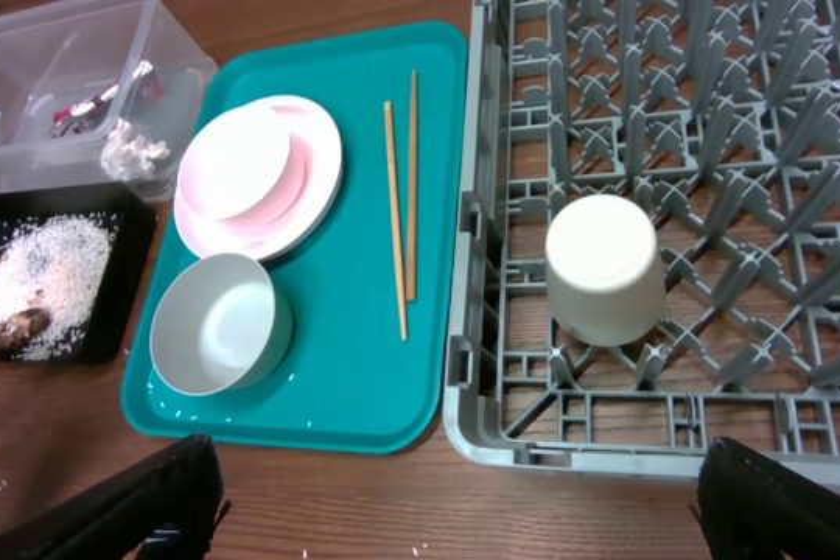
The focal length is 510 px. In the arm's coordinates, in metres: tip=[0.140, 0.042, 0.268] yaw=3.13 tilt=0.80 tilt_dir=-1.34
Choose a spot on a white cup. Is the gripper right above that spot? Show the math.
White cup: at (605, 285)
Where the gripper would land: (544, 460)
Offset right in the image ~ 0.037 m
Offset up in the image ~ 0.082 m
Image right, in the arm's axes = (cos(yaw), sin(yaw)) = (cos(3.13), sin(3.13)) = (-1.000, 0.012)
Image up, in the arm's axes = (-sin(yaw), cos(yaw)) = (-0.012, -1.000)
Move = offset right * image right + offset up * image up = 0.037 * (-1.000, 0.012) + 0.082 * (-0.012, -1.000) = (-0.038, -0.082) m
Target = tip + move = (0.140, 0.042) + (-0.038, -0.082) = (0.102, -0.040) m
Distance to move = sqrt((-0.038)**2 + (-0.082)**2) = 0.090 m
Lined up (within 0.02 m)? 0.090 >= 0.02, so no
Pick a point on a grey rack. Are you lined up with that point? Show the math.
Grey rack: at (750, 114)
Where the gripper would land: (544, 460)
Offset right in the image ~ 0.160 m
Offset up in the image ~ 0.244 m
Image right, in the arm's axes = (cos(yaw), sin(yaw)) = (cos(3.13), sin(3.13)) = (-1.000, 0.012)
Image up, in the arm's axes = (-sin(yaw), cos(yaw)) = (-0.012, -1.000)
Move = offset right * image right + offset up * image up = 0.160 * (-1.000, 0.012) + 0.244 * (-0.012, -1.000) = (-0.163, -0.242) m
Target = tip + move = (0.140, 0.042) + (-0.163, -0.242) = (-0.023, -0.200) m
Distance to move = sqrt((-0.163)**2 + (-0.242)**2) = 0.292 m
Lined up (within 0.02 m)? 0.292 >= 0.02, so no
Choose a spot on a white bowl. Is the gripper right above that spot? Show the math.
White bowl: at (221, 327)
Where the gripper would land: (544, 460)
Offset right in the image ~ -0.293 m
Offset up in the image ~ 0.112 m
Image right, in the arm's axes = (cos(yaw), sin(yaw)) = (cos(3.13), sin(3.13)) = (-1.000, 0.012)
Image up, in the arm's axes = (-sin(yaw), cos(yaw)) = (-0.012, -1.000)
Move = offset right * image right + offset up * image up = -0.293 * (-1.000, 0.012) + 0.112 * (-0.012, -1.000) = (0.292, -0.116) m
Target = tip + move = (0.140, 0.042) + (0.292, -0.116) = (0.432, -0.074) m
Distance to move = sqrt(0.292**2 + (-0.116)**2) = 0.314 m
Lined up (within 0.02 m)? 0.314 >= 0.02, so no
